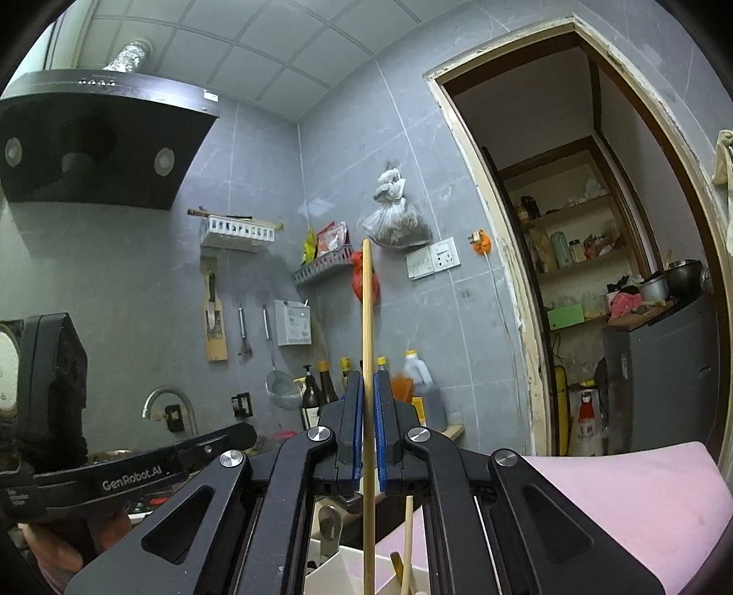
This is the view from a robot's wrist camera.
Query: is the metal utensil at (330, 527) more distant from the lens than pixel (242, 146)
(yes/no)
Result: No
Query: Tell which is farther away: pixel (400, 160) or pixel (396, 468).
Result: Pixel (400, 160) is farther.
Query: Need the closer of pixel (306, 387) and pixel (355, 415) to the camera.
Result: Pixel (355, 415) is nearer the lens.
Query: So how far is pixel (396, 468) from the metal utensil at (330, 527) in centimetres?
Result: roughly 16.1 cm
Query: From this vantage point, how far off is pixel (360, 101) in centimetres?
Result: Looks like 102.6 cm.
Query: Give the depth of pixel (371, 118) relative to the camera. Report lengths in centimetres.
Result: 98.4 cm from the camera.
